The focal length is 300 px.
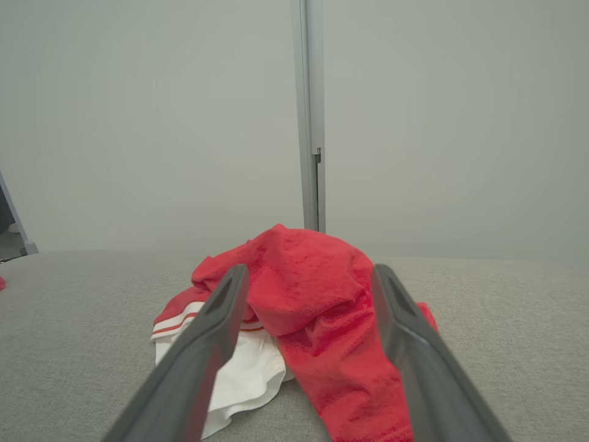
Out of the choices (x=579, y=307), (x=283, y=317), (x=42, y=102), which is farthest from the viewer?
(x=42, y=102)

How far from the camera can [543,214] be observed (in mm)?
641

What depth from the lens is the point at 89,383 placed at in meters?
0.245

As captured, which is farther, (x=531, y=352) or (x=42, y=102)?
(x=42, y=102)

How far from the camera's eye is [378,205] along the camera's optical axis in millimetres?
724

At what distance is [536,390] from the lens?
212 millimetres

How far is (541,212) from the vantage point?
0.640 metres

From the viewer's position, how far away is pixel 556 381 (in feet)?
0.713

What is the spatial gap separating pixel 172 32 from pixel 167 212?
43.9 cm

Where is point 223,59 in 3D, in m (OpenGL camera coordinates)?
(-0.159, 0.360, -0.711)

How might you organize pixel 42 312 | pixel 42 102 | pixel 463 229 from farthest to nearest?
pixel 42 102, pixel 463 229, pixel 42 312

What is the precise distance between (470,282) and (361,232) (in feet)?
1.289

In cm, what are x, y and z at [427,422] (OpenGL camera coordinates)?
(2.7, -4.1, -5.8)

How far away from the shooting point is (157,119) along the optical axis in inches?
31.05

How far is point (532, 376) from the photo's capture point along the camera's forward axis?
224 millimetres

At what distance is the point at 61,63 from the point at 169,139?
330mm

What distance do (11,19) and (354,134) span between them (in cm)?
90.9

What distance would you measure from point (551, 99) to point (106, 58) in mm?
983

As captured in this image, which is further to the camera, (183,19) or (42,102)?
(42,102)

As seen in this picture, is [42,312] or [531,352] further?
[42,312]

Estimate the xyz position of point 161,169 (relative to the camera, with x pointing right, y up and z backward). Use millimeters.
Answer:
(-358, 137, -834)

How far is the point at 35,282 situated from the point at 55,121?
0.613m

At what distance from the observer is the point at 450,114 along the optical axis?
627 mm
